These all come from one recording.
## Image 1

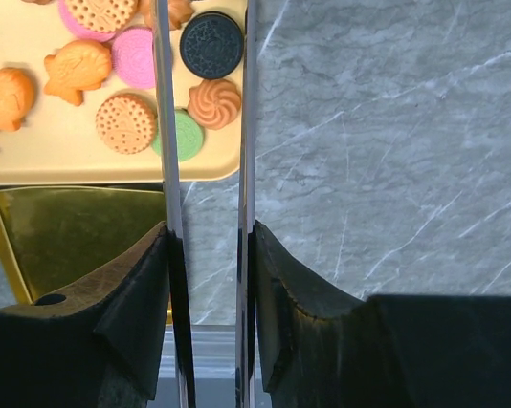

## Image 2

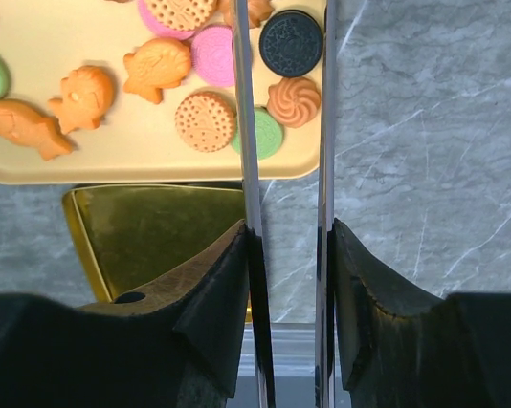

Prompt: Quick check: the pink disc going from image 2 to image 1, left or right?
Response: Left.

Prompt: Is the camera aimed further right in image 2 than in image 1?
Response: No.

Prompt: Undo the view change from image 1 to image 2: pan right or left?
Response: Right.

